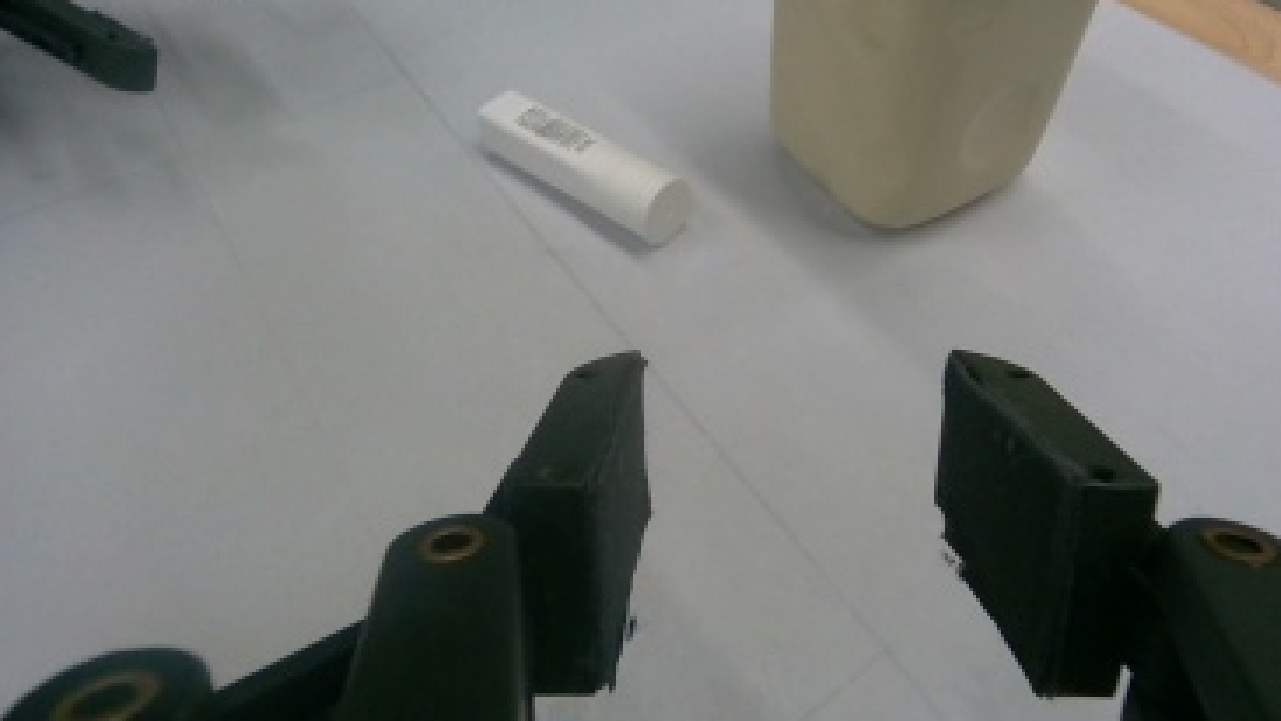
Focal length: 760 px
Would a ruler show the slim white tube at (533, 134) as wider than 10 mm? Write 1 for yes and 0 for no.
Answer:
1
